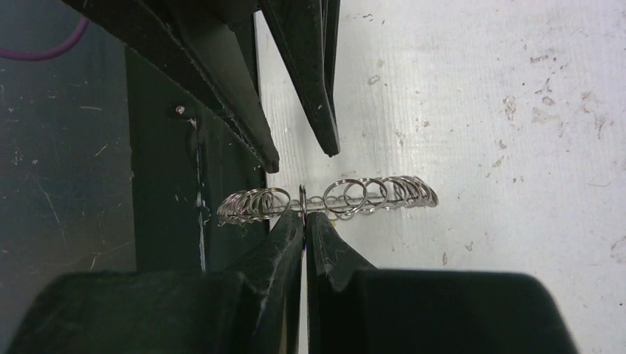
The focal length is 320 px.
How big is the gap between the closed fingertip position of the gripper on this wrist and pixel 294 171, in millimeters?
156

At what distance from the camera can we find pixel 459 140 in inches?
11.32

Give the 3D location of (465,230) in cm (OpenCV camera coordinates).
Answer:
(13.8, 4.8, 28.4)

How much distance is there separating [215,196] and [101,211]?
0.404 ft

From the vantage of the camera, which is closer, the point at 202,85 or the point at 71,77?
the point at 202,85

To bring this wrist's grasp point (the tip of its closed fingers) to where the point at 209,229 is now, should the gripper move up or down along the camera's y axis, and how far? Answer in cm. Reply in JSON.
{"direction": "down", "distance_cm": 3.3}

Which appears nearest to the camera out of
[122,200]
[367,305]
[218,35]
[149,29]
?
[367,305]

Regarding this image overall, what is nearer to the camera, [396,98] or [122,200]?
[396,98]

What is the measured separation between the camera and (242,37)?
1.034 ft

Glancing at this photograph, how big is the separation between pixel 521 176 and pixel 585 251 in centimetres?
8.2

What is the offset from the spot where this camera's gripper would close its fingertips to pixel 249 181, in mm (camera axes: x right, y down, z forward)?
(-56, -13, 158)

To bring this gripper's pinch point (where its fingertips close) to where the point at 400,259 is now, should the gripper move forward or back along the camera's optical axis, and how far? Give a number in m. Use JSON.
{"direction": "forward", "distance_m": 0.139}

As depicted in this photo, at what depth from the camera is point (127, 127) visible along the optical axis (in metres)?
0.32

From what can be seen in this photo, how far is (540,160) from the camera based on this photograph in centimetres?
27.9

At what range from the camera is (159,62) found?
109mm

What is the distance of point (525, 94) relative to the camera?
0.28 metres

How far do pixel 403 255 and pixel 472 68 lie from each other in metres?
0.18

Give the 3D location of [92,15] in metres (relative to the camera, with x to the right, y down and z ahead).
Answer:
(-0.065, -0.048, 0.094)

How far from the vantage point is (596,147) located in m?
0.28

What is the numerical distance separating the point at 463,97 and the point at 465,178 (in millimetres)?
74

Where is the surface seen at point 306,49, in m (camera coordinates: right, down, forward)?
(-0.001, -0.044, 0.111)

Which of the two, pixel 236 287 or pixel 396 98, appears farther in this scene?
pixel 396 98

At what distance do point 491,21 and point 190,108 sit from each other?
0.964 feet

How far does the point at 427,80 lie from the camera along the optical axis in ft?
0.96

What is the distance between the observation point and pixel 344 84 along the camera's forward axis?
301mm

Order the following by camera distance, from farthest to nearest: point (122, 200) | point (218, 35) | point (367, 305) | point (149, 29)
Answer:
point (122, 200) > point (218, 35) > point (149, 29) > point (367, 305)

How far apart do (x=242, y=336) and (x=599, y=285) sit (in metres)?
0.35
